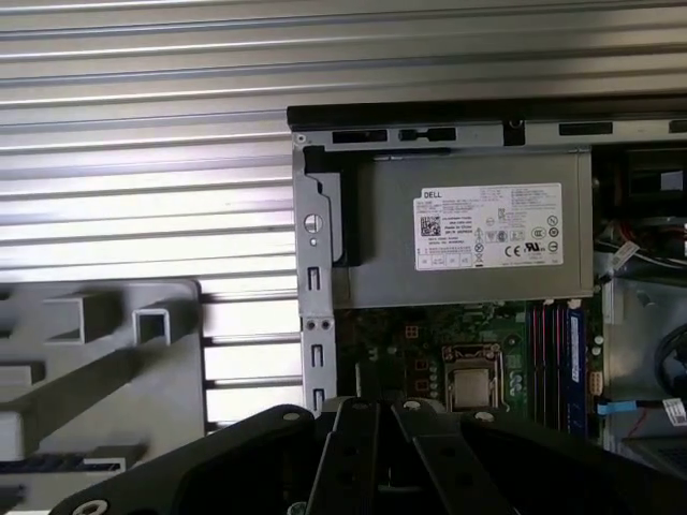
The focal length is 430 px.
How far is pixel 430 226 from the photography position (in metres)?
0.22

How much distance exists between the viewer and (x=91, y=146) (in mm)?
371

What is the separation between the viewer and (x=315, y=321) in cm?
20.7

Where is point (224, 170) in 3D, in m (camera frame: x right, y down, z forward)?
(-0.104, -0.081, 0.371)

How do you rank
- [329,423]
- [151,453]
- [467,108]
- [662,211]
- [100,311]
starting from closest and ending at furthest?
[329,423]
[467,108]
[662,211]
[100,311]
[151,453]

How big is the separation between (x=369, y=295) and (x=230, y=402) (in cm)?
22.8

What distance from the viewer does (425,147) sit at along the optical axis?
0.21 metres

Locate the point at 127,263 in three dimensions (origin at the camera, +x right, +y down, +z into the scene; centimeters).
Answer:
(-19.4, 0.1, 37.7)

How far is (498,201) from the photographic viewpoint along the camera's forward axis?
21.9 centimetres

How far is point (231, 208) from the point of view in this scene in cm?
37.3

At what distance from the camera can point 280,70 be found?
0.36m

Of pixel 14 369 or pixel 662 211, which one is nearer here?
pixel 662 211

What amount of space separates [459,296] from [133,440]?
32.9 centimetres

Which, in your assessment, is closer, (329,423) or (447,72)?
(329,423)

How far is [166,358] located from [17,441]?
0.14 m

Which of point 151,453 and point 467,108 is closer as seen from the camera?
point 467,108

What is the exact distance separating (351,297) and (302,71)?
0.24 m

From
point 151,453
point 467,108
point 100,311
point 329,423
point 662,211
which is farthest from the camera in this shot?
point 151,453

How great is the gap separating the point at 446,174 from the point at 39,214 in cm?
36.2

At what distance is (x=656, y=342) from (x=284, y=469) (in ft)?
1.34

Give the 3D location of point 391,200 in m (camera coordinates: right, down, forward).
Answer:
(0.024, -0.032, 0.218)

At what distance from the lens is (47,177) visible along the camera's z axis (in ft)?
1.23

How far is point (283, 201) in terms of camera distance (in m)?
0.37
